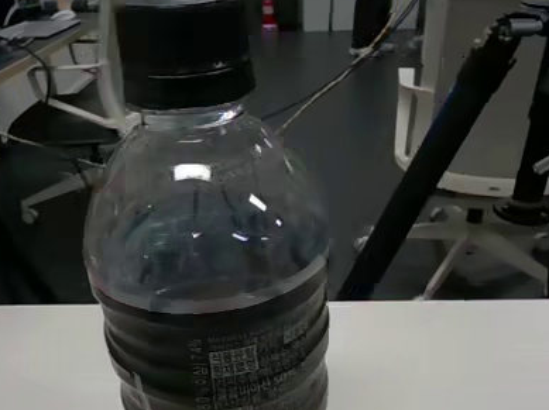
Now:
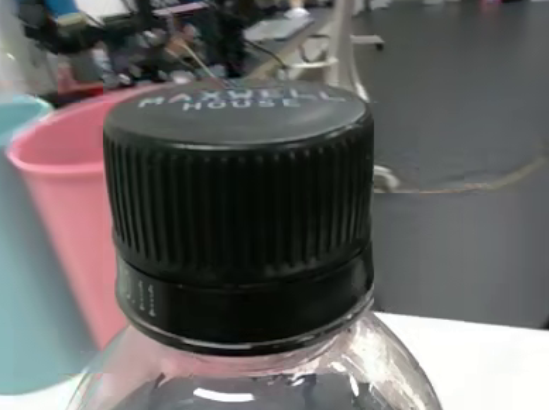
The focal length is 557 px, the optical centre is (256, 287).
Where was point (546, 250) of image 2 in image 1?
[334, 251]
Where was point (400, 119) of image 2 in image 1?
hidden
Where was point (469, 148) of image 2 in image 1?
hidden
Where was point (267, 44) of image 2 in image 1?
[26, 42]
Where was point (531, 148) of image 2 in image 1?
[313, 158]
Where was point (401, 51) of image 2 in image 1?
hidden
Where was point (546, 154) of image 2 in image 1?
[327, 163]
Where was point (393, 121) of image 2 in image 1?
hidden
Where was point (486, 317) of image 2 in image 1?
hidden
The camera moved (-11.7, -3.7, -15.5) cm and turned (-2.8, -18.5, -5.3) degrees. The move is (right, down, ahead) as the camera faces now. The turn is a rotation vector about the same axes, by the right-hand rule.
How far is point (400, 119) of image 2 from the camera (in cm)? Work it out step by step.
Match in image 1: hidden, so can't triangulate
Depth ≈ 327.5 cm
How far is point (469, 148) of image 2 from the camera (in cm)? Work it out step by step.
Match in image 1: hidden, so can't triangulate
Depth ≈ 279.0 cm
